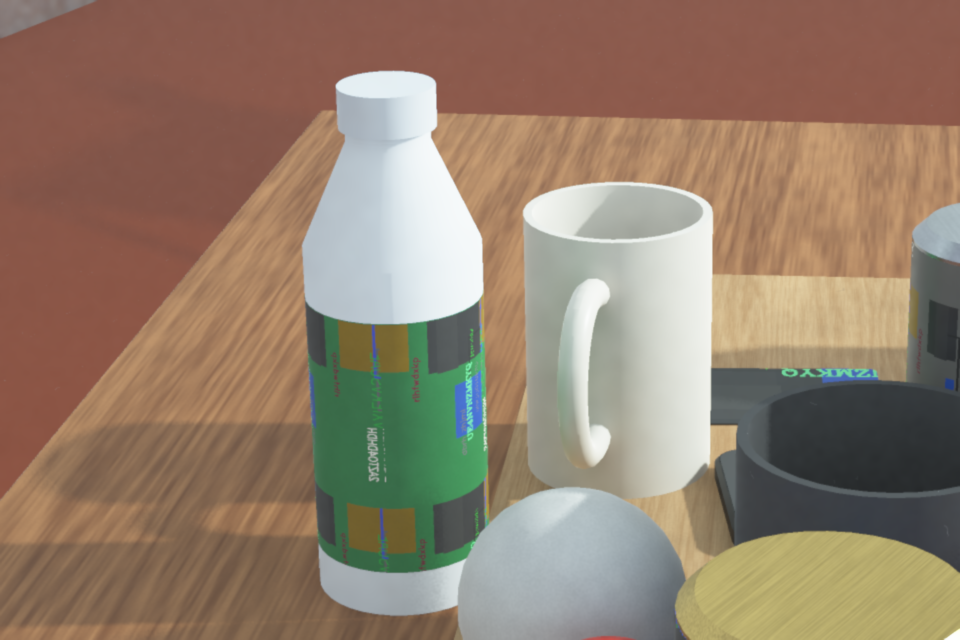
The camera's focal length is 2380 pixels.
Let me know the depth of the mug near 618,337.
About 31.7 inches
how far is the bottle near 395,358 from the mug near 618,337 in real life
About 4.4 inches
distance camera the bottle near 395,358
About 28.4 inches
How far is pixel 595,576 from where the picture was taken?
About 25.8 inches
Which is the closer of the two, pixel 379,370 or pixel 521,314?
Pixel 379,370
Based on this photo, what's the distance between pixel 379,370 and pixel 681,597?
About 9.1 inches
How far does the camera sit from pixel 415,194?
About 28.1 inches
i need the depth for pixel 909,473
About 27.1 inches
